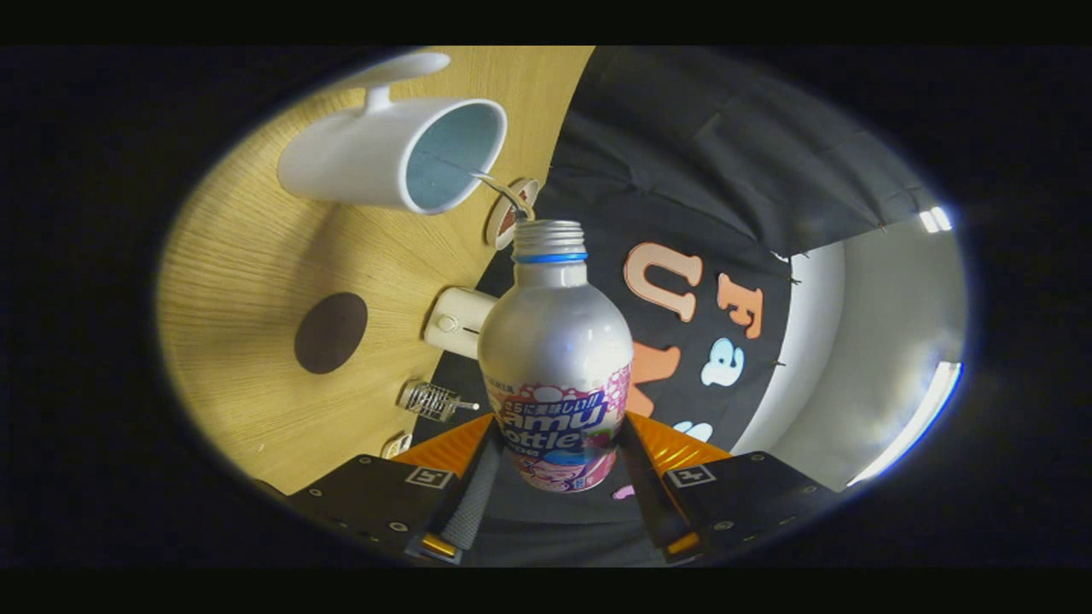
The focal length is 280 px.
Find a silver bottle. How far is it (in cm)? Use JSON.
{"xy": [555, 342], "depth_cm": 9.3}
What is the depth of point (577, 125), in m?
0.616
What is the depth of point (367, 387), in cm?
30.8
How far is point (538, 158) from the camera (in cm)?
54.5
